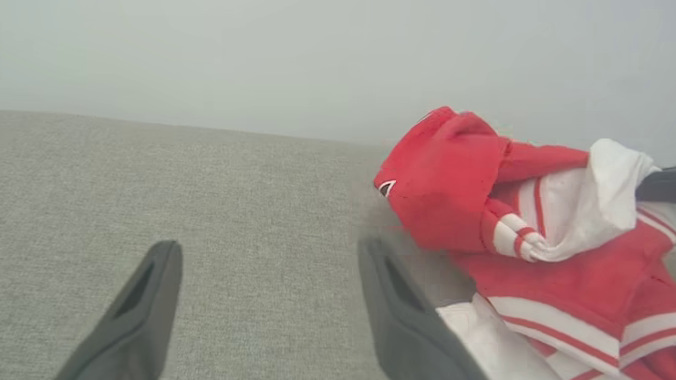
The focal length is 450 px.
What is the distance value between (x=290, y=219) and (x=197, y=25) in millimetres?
357

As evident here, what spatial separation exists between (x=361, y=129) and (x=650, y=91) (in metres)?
0.422

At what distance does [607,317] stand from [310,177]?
242mm

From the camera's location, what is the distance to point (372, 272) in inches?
3.74

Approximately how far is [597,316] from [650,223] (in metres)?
0.059

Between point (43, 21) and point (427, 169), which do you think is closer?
point (427, 169)

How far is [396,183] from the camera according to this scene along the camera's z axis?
292mm

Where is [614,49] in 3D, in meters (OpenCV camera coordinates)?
(0.373, -0.190, 0.652)

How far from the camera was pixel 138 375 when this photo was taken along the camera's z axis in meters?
0.071

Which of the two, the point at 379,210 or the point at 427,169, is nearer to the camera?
the point at 427,169

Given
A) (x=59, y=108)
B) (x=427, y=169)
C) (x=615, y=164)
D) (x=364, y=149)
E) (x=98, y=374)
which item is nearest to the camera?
(x=98, y=374)

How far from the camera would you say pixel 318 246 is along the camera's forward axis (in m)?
0.306

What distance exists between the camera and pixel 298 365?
225 mm

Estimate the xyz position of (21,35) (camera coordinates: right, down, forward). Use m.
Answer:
(-0.406, -0.200, 0.539)

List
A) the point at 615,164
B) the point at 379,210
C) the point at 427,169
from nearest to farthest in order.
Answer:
the point at 615,164 → the point at 427,169 → the point at 379,210

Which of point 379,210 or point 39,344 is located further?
point 379,210

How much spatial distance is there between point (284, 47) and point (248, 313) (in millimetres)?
428

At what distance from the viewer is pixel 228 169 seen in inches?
14.82

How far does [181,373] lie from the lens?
0.683 ft

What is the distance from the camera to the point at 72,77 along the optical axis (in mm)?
575

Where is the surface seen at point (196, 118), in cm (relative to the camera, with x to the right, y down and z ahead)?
(-20.2, -10.2, 62.3)

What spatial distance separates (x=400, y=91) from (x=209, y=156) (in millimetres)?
334

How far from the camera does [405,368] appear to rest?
0.079 meters
